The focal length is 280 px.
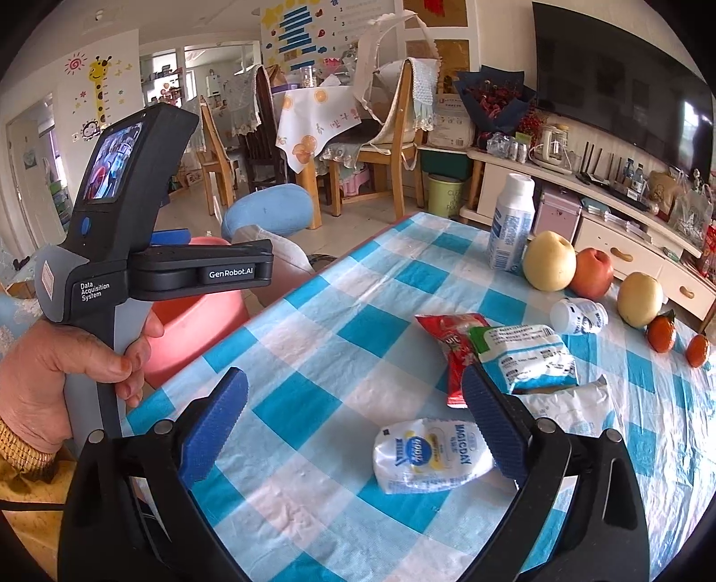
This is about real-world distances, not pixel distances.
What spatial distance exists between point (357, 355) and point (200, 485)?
0.18 meters

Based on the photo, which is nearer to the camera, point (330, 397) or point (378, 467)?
point (378, 467)

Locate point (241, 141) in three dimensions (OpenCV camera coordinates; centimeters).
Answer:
(-67.1, -90.0, 136.9)

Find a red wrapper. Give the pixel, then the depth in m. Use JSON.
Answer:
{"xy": [452, 340], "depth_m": 0.226}

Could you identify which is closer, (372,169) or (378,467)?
(378,467)

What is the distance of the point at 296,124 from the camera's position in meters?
1.10

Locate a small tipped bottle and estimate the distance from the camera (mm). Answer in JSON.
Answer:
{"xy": [577, 313], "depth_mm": 227}

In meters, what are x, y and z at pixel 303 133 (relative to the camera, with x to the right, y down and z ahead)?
(-0.239, -0.752, 1.134)

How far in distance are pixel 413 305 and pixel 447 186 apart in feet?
4.25

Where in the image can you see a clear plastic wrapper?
[568, 403]

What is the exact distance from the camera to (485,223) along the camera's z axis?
1290 mm

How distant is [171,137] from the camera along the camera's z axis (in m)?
0.10

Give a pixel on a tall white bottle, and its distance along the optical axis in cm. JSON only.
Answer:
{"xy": [510, 223], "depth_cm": 30.2}

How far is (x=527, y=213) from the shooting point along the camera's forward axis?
0.29m

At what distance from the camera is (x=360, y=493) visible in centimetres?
15.2

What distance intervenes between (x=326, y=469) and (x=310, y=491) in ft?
0.07

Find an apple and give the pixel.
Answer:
[590, 273]

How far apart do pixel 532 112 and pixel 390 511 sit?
1.67 meters

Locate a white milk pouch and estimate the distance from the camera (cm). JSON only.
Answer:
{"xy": [429, 452], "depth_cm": 16.1}

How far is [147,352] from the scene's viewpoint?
13.7cm

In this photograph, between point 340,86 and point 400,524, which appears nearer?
point 400,524

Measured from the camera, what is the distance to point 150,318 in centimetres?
15.3

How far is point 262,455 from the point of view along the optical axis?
0.568ft
